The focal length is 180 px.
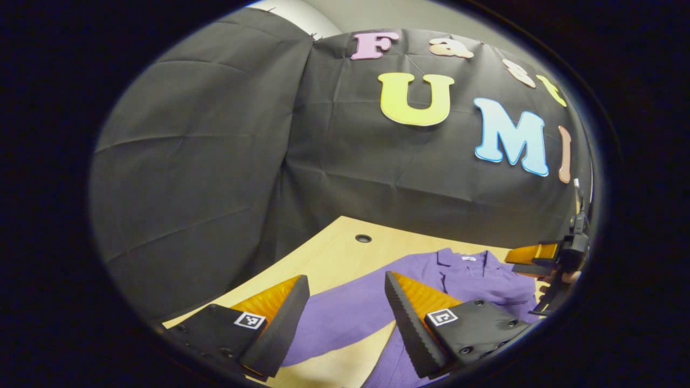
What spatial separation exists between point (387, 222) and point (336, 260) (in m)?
0.419

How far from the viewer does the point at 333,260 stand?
1.443 ft

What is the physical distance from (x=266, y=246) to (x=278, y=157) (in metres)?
0.659

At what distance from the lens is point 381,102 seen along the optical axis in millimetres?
706

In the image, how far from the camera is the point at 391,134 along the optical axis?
71.2 cm

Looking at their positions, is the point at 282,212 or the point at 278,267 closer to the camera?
the point at 278,267

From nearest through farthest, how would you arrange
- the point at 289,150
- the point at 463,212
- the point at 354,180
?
1. the point at 463,212
2. the point at 354,180
3. the point at 289,150

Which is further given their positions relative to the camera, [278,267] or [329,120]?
[329,120]

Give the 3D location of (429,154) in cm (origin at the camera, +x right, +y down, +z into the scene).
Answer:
(36.3, -21.0, 65.3)

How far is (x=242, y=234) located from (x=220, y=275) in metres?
0.316

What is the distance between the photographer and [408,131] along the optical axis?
2.212 ft

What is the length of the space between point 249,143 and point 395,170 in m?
0.741

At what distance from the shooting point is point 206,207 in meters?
0.599

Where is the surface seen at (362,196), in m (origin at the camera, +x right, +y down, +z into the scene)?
(0.087, -0.004, 0.827)

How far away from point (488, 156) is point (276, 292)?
83.3 cm

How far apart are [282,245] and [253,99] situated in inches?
43.01

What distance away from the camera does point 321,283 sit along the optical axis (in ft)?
1.115

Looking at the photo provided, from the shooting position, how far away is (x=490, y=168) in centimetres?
53.0

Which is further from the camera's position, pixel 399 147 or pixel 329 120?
pixel 329 120

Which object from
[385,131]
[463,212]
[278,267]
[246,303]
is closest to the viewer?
[246,303]

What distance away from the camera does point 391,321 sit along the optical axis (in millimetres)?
231

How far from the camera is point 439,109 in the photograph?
59.4 centimetres

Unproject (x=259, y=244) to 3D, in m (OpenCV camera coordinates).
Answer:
(-0.537, 0.338, 0.954)
